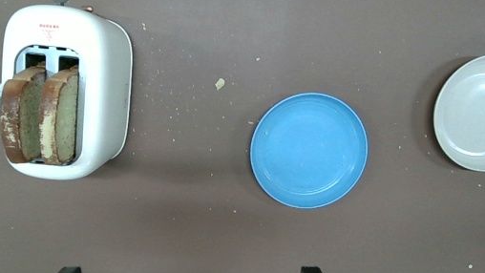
If this photo were flipped top-to-bottom, on which side would the white toaster appear, left or right?
=> Left
In photo terms, if a rope tied to the white toaster is pulled rightwards, does the white toaster move away from the centre or toward the centre?
=> Toward the centre
